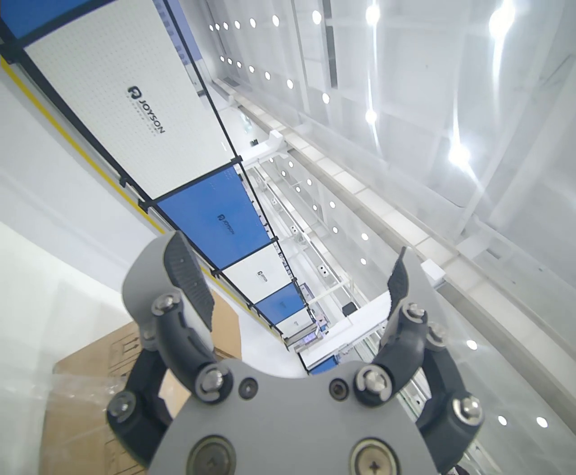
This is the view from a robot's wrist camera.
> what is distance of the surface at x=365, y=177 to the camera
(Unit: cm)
I'd say 844.6 cm.
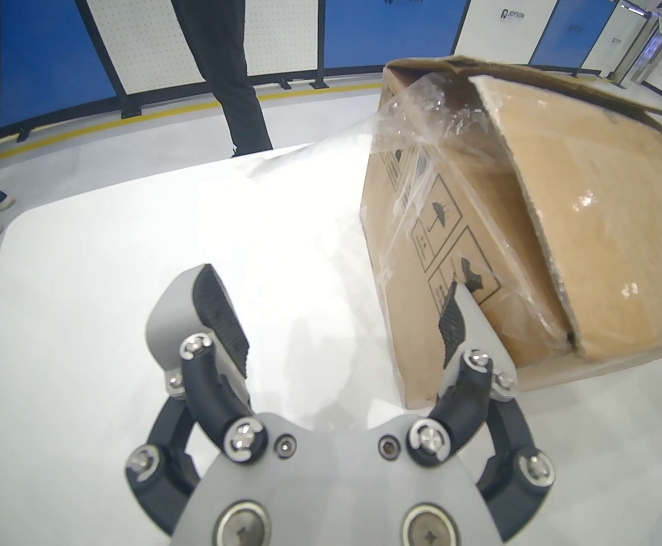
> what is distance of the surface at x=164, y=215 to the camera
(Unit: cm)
I'd say 30.0 cm.
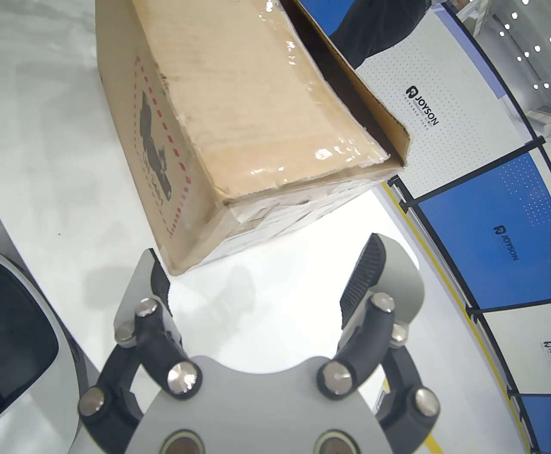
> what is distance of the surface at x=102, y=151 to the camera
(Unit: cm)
I'd say 22.3 cm.
